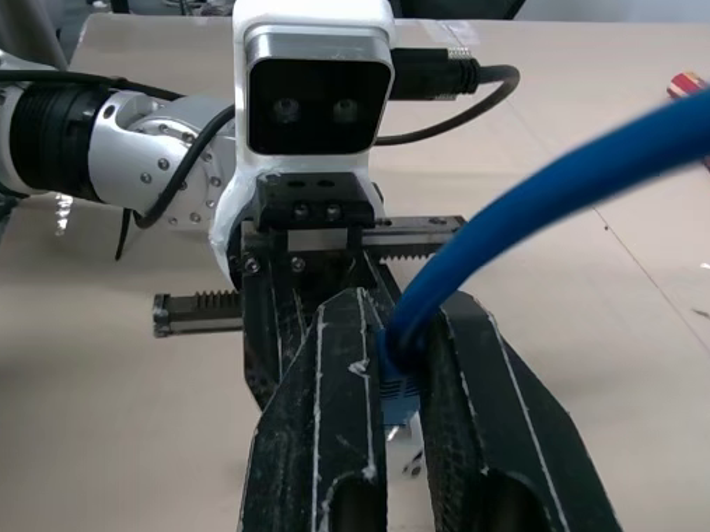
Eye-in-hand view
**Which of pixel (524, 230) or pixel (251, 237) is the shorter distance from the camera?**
Pixel (524, 230)

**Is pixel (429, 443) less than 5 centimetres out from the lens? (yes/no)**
No

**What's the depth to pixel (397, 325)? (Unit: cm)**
7.9 centimetres

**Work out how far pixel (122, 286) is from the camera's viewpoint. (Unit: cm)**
28.5 centimetres

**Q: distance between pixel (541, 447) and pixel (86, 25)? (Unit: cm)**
63.5 centimetres

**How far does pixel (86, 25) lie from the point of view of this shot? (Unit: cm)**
55.4 centimetres

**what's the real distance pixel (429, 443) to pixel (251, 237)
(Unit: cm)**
10.4 centimetres

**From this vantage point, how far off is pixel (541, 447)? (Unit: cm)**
6.2 centimetres

